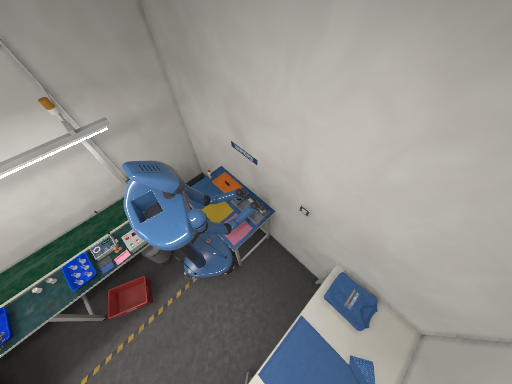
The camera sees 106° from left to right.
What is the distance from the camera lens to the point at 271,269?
2.464m

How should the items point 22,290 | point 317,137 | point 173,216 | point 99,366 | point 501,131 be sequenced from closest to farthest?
point 501,131
point 317,137
point 173,216
point 22,290
point 99,366

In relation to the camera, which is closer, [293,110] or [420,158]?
[420,158]

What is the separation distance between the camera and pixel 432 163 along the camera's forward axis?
725mm

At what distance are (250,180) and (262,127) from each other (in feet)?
2.515

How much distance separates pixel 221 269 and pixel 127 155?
166.6cm

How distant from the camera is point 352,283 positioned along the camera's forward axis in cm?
159.2

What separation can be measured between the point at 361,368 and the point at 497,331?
0.808 meters

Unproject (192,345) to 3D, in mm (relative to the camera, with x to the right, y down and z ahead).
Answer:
(-676, 1635, 2043)

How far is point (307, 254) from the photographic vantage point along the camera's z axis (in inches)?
83.22

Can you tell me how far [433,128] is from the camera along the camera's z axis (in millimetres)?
660

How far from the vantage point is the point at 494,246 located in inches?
29.25

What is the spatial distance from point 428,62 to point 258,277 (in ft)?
7.867

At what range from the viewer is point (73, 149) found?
1.753m

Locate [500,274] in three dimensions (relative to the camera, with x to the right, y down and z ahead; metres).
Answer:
(1.005, 0.339, 0.789)

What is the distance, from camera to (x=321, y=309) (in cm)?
153.9

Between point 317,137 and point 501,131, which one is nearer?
point 501,131

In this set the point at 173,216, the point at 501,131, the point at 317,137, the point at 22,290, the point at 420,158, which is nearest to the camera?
the point at 501,131

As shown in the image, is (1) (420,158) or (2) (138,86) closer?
(1) (420,158)

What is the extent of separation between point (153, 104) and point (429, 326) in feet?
9.904

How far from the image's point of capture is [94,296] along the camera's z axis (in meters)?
2.297

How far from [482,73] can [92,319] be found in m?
3.206

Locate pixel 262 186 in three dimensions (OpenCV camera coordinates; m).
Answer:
(0.064, -0.054, 1.900)
